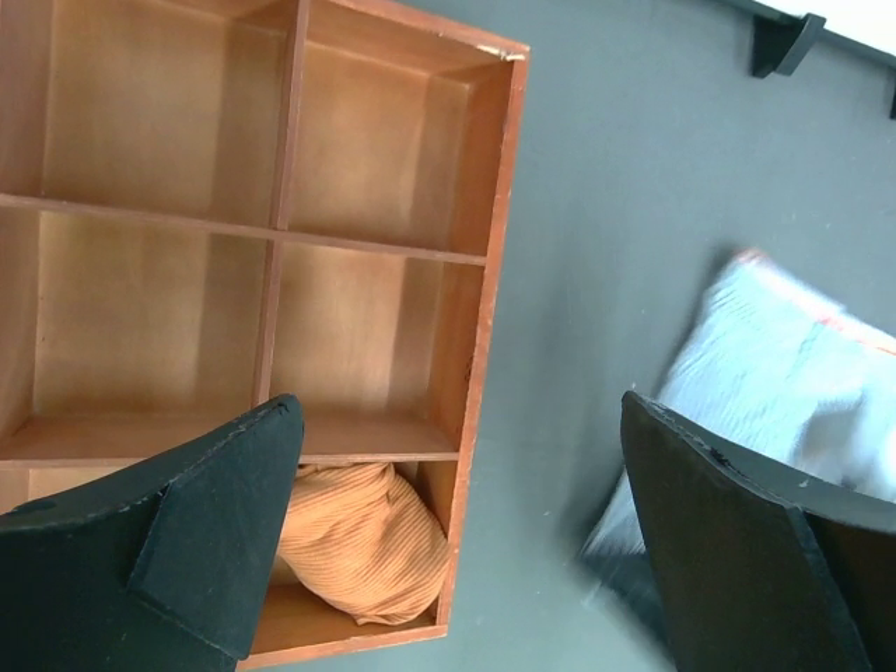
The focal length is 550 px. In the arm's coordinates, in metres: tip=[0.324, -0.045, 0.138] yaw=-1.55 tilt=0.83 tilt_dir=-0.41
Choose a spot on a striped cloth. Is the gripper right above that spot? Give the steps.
Striped cloth: pixel (361, 542)
Where the gripper would land: (357, 348)
Error right in the image ≈ -0.011 m
Error up in the image ≈ -0.074 m
Image right, in the arm's axes = (cos(yaw), sin(yaw)) = (cos(-1.55), sin(-1.55)) = (0.021, -1.000)
Image up, in the arm's axes = (-sin(yaw), cos(yaw)) = (1.000, 0.021)
Move = error right · image right + error up · image up = -0.011 · (0.021, -1.000) + (-0.074) · (1.000, 0.021) = (-0.074, 0.009) m
New position = tip + move = (0.324, -0.045) + (-0.074, 0.009) = (0.250, -0.036) m
Length of the move = √((-0.074)² + 0.009²) = 0.075 m
Lined up (within 0.02 m)? 0.075 ≥ 0.02, so no
